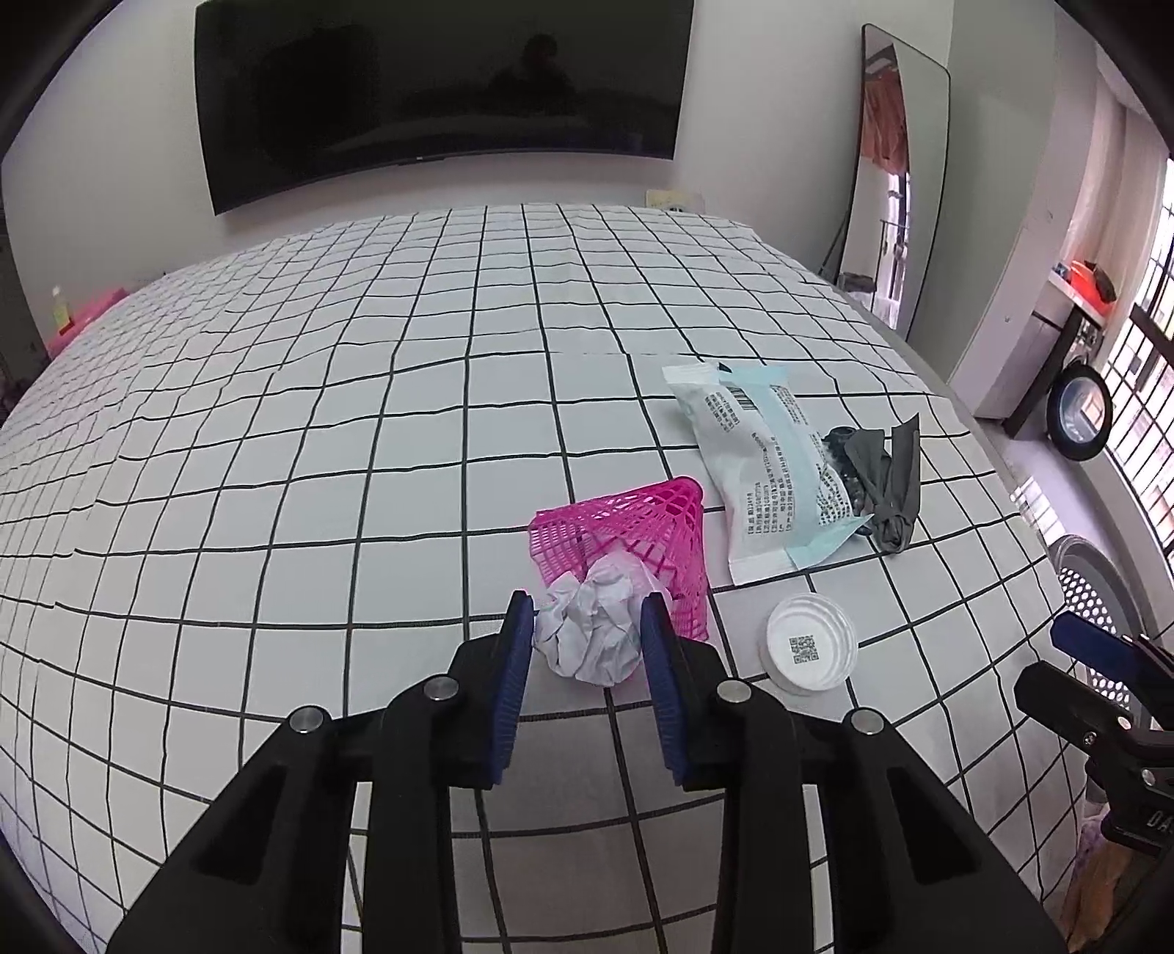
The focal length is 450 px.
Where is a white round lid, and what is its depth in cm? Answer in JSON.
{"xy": [811, 644], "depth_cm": 15.3}
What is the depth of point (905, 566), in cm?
17.9
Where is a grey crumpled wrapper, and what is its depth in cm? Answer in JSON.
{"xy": [891, 478], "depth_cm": 18.1}
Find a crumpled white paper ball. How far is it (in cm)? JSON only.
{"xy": [591, 639], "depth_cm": 11.9}
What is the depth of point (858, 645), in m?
0.15
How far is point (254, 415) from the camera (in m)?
0.22
